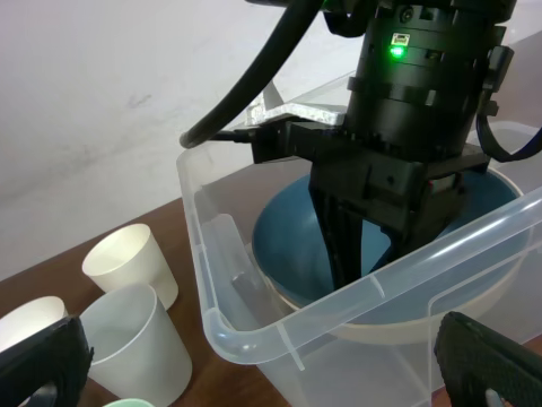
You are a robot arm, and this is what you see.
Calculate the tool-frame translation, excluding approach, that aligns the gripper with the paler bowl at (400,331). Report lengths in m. Move 0.073 metres to the right and 0.078 metres down.
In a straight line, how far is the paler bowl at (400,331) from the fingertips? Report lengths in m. 0.132 metres from the fingertips.
